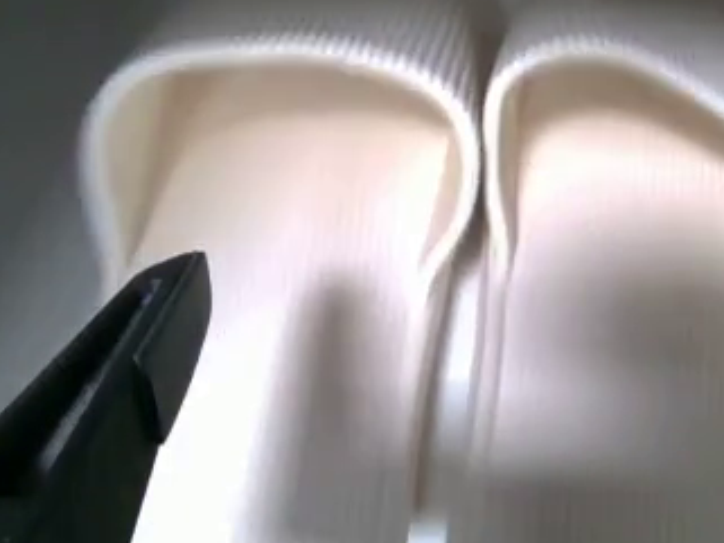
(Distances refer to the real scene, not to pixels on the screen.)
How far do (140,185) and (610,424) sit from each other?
4.90 inches

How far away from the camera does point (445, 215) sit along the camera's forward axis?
0.578ft

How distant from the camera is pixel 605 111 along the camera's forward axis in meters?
0.186

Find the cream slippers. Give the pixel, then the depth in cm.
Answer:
(601, 361), 16.0 cm

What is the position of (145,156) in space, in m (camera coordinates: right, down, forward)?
(-0.052, -0.027, 0.187)

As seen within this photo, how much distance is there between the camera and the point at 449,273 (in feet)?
0.592

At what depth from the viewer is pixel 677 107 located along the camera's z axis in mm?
183

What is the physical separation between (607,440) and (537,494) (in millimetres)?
20

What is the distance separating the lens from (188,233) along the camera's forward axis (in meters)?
0.184

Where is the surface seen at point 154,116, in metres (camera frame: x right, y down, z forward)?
(-0.049, -0.037, 0.183)

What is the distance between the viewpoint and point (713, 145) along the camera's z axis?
182mm

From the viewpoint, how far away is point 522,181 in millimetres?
183

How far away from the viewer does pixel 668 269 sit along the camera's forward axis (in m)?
0.172

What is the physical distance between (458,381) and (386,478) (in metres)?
0.036

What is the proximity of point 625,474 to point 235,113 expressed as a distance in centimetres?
12.9
